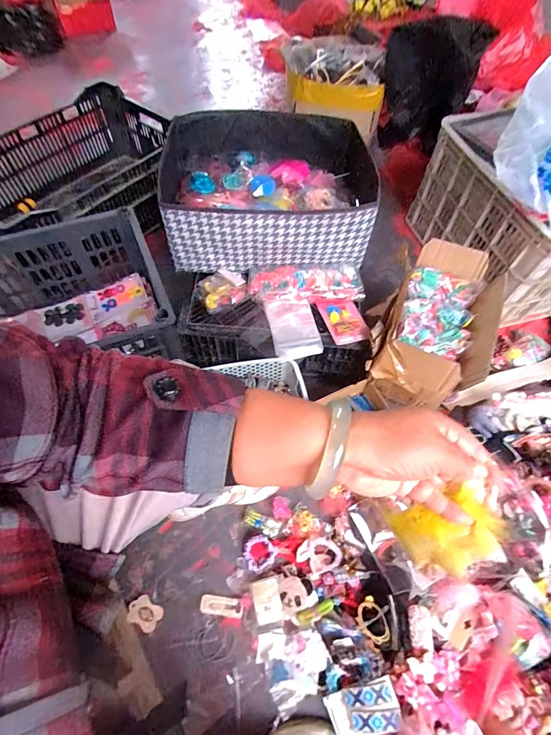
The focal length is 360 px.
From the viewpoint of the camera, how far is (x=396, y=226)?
120.9cm

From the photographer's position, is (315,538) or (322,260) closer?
(315,538)

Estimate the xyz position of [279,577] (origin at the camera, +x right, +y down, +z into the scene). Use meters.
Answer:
(0.007, 0.379, 0.649)

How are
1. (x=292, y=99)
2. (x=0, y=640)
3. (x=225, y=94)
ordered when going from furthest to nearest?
(x=225, y=94) → (x=292, y=99) → (x=0, y=640)

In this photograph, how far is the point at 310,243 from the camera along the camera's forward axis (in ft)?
2.32

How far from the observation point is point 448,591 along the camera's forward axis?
606 mm

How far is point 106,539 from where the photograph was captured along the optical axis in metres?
0.35

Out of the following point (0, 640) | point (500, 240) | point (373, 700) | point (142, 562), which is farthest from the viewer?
point (500, 240)

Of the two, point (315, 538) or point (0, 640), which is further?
point (315, 538)

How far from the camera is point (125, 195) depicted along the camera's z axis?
3.412ft

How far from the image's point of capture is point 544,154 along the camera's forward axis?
700 mm

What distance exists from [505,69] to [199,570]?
1681mm

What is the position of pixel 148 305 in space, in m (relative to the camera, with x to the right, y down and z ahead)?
(-0.315, -0.153, 0.886)

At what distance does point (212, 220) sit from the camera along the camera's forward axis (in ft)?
2.13

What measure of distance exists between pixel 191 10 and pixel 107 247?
1981 millimetres

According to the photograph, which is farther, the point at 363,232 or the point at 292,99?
the point at 292,99

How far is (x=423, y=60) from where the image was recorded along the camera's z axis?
110.0cm

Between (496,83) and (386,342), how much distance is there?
1164mm

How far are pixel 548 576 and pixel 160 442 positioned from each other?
76.5cm

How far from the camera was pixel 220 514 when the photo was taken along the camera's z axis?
725mm

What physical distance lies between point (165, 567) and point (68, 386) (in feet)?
1.88

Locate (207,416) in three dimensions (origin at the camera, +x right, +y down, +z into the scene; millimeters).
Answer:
(-47, 34, 248)

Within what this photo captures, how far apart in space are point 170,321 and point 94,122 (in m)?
1.08
